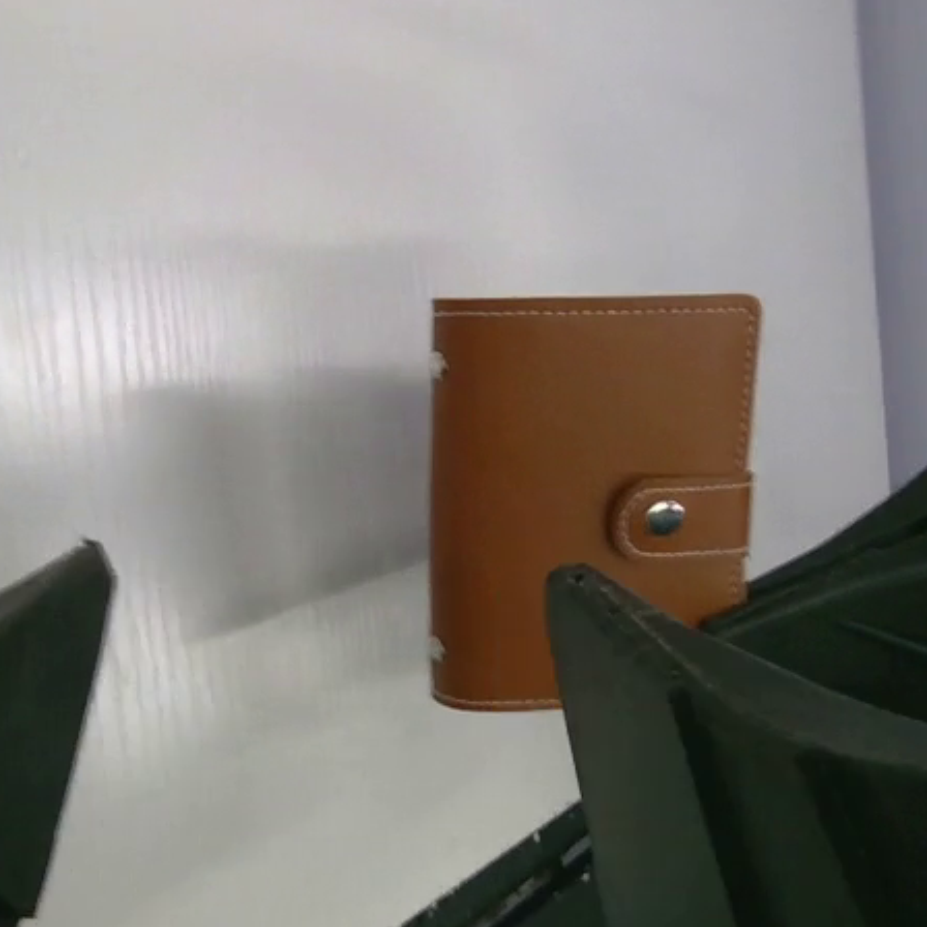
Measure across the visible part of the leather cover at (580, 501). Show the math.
Real span ≈ 7.6 cm
Endpoints: (431, 501), (748, 501)
Apparent span = 748 - 431 = 317 px
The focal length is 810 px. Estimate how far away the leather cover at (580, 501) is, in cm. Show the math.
Depth = focal length · real span / apparent span = 810 · 7.6 / 317 = 19.4 cm
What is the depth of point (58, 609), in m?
0.122
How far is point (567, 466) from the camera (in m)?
0.189
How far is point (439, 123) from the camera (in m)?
0.311
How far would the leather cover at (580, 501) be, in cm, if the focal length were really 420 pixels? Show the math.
Depth = focal length · real span / apparent span = 420 · 7.6 / 317 = 10.1 cm
